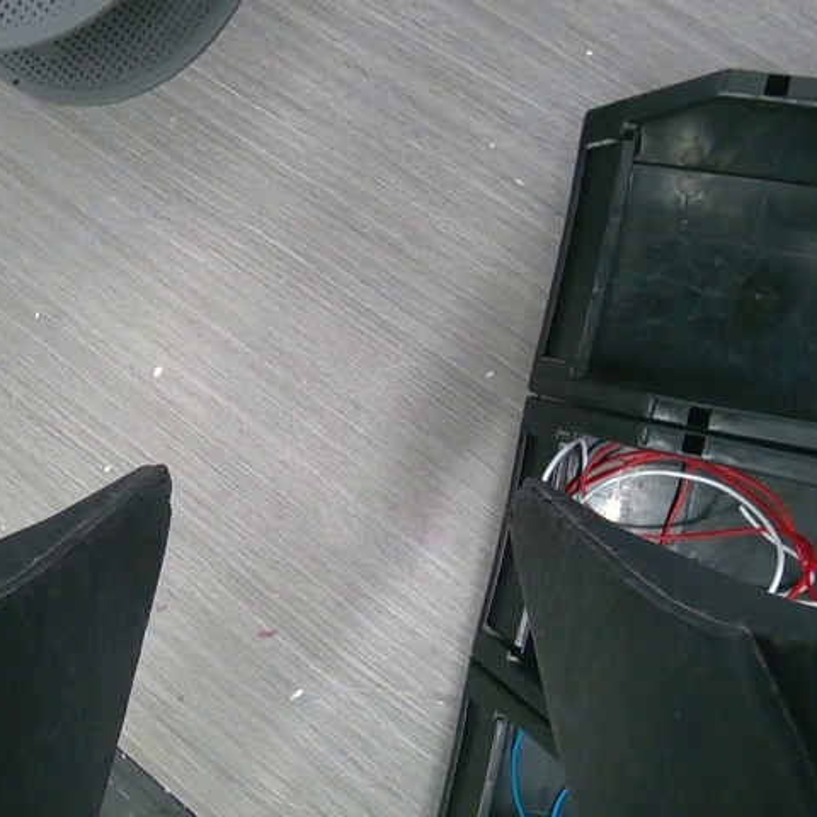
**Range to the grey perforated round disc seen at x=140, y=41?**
Its depth is about 344 millimetres.

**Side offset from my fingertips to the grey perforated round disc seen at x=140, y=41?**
Around 108 millimetres left.

